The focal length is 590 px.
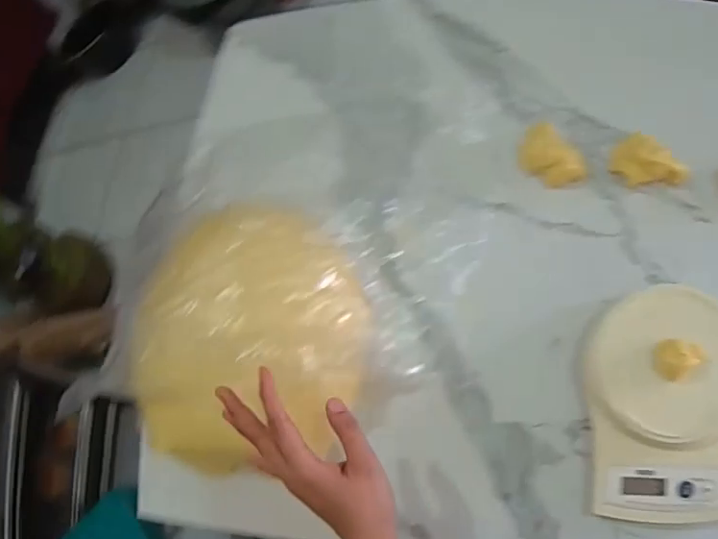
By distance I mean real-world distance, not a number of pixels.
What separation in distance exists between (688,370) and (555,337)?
0.397ft

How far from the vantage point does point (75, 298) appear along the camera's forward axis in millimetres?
1517

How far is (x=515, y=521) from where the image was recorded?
0.44m

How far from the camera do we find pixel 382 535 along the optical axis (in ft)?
1.23

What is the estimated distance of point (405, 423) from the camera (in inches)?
19.37

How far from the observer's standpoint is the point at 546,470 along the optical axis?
442 mm

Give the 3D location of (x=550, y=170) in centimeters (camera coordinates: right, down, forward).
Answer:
(16.8, -9.3, 51.1)

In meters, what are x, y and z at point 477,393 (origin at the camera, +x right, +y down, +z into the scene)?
(0.099, 0.103, 0.479)

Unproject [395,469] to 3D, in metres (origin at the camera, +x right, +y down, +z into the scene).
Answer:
(0.029, 0.169, 0.485)

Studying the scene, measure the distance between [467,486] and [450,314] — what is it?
0.487ft

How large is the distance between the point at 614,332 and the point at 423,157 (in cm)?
24.6

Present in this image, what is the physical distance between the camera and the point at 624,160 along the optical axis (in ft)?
1.60

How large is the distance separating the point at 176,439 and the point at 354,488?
20.9cm

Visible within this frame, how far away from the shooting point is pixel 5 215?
1541mm

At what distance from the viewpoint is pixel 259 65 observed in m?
0.67

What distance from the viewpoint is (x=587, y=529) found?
0.41m
